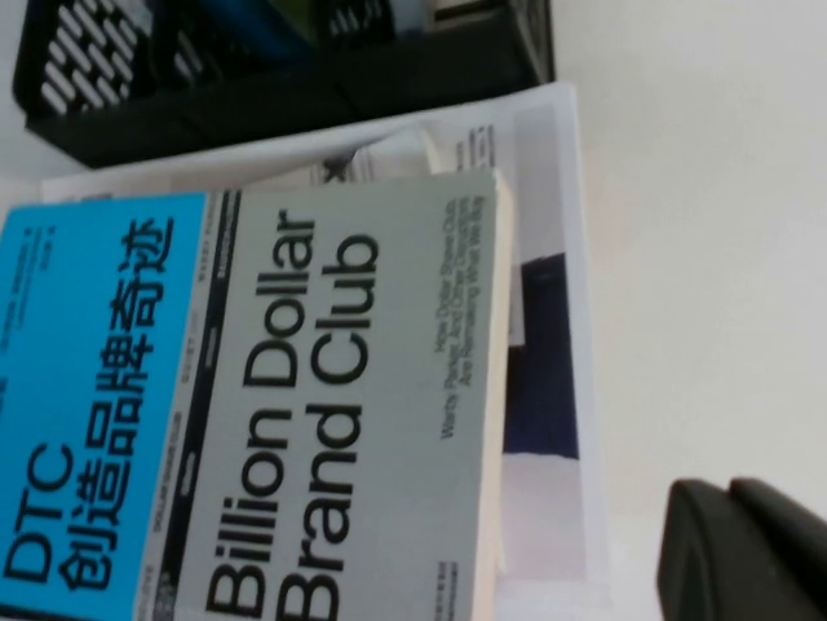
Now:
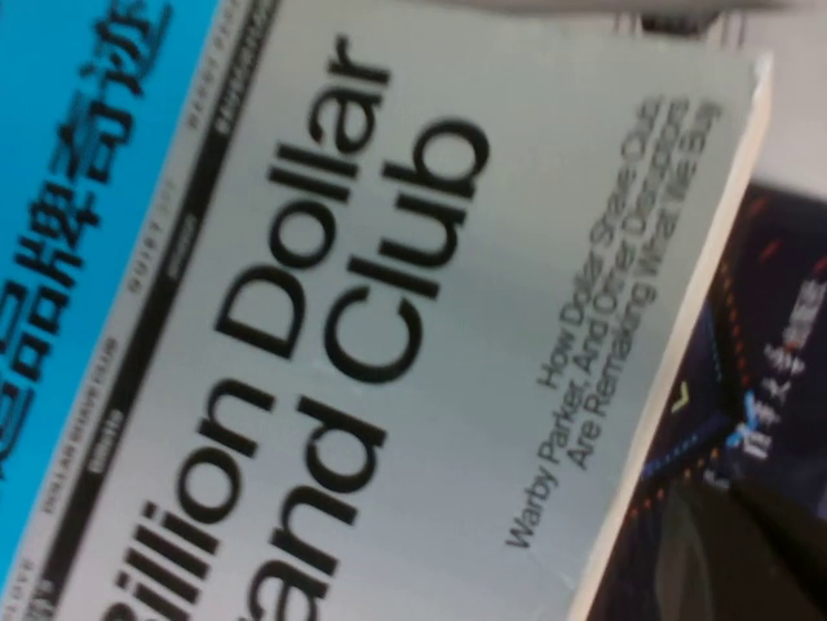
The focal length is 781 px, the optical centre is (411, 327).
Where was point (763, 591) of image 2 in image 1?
on the gripper
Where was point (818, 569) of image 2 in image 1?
on the gripper
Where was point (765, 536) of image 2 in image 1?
on the gripper
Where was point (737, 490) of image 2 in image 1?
on the gripper
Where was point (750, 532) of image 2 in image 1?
on the gripper
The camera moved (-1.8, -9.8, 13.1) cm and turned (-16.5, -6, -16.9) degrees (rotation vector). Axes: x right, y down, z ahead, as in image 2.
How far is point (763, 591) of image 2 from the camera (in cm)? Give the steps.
In image 1: it moves with the camera, so can't triangulate
Depth ≈ 8.4 cm
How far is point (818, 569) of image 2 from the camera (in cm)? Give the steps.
In image 1: it moves with the camera, so can't triangulate
Depth ≈ 9.1 cm
